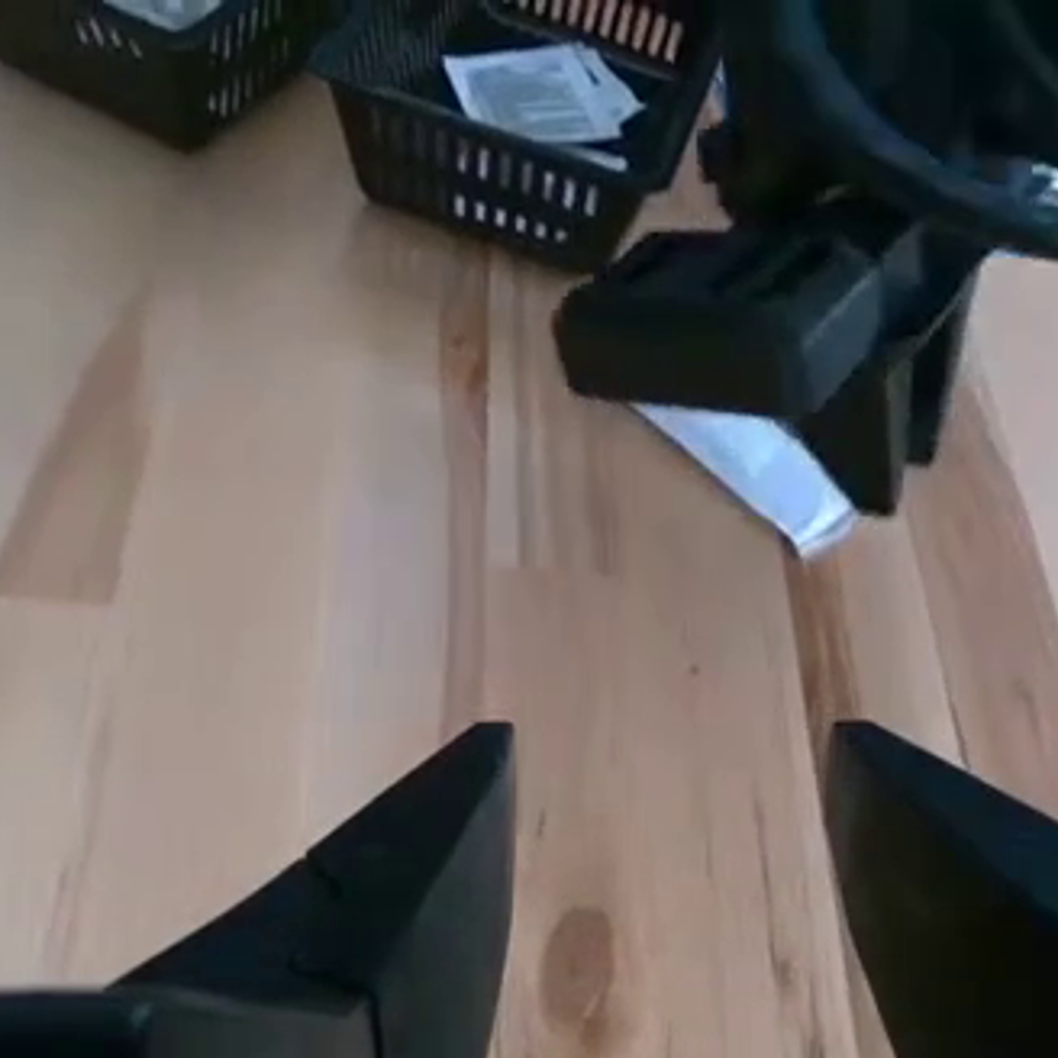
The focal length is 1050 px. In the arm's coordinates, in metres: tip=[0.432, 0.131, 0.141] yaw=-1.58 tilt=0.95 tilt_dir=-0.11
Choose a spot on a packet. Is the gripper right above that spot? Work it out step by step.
Packet: at (756, 475)
Where the gripper would land: (543, 1030)
Gap right in the picture ≈ 0.061 m
Gap up in the picture ≈ 0.162 m
Picture right, in the arm's axes = (cos(yaw), sin(yaw)) = (cos(-1.58), sin(-1.58)) = (-0.009, -1.000)
Picture up, in the arm's axes = (-sin(yaw), cos(yaw)) = (1.000, -0.009)
Move = gap right × picture right + gap up × picture up = 0.061 × (-0.009, -1.000) + 0.162 × (1.000, -0.009) = (0.161, -0.062) m
Goal = tip + move = (0.432, 0.131) + (0.161, -0.062) = (0.593, 0.069) m
Distance to move = √(0.161² + (-0.062)²) = 0.173 m
Lined up (within 0.02 m)? 0.173 ≥ 0.02, so no
